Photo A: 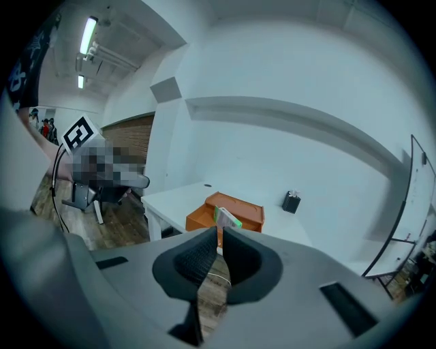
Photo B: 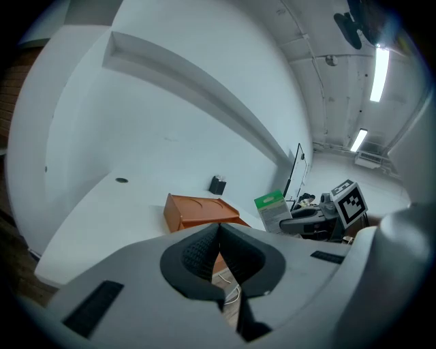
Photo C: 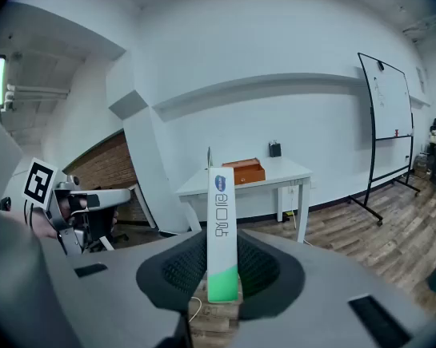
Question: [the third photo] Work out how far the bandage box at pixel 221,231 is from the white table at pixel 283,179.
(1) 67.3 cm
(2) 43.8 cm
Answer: (1)

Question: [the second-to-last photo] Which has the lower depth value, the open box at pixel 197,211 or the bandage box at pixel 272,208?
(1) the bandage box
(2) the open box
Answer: (1)

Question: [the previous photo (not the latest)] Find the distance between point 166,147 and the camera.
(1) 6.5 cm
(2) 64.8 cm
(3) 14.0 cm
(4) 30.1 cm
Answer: (2)

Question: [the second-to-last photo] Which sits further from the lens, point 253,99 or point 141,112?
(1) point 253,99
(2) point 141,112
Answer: (1)

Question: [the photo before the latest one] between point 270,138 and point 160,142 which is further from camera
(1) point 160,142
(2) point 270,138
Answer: (2)

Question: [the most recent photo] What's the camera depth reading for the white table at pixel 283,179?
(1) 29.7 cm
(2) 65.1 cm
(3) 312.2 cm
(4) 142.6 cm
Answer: (2)

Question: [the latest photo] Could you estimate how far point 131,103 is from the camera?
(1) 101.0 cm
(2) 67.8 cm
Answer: (1)

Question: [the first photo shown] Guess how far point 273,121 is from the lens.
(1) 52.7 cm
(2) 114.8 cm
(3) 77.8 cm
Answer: (3)

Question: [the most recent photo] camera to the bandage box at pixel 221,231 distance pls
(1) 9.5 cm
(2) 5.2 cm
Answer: (1)

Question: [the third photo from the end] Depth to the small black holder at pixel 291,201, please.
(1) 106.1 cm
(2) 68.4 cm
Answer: (2)

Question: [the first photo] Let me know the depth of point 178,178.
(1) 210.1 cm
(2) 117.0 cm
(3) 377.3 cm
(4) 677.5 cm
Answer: (2)

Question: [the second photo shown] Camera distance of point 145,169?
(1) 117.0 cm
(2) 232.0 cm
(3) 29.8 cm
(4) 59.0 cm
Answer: (4)

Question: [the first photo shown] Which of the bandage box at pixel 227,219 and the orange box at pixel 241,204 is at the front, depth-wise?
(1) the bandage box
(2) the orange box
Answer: (1)

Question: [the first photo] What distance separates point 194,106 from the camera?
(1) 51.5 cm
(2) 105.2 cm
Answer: (2)

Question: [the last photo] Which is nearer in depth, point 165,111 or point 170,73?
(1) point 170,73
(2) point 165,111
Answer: (1)

